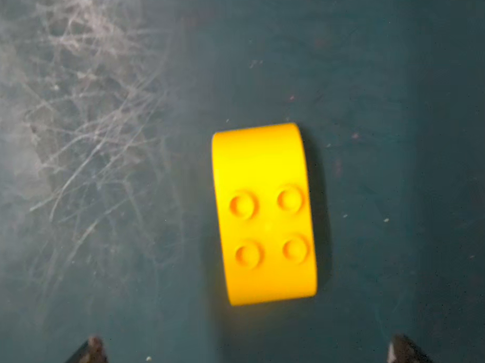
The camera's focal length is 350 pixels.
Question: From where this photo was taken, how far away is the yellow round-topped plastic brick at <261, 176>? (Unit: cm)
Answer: 12.5 cm.

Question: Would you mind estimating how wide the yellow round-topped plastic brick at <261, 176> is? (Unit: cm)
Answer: 3.3 cm.

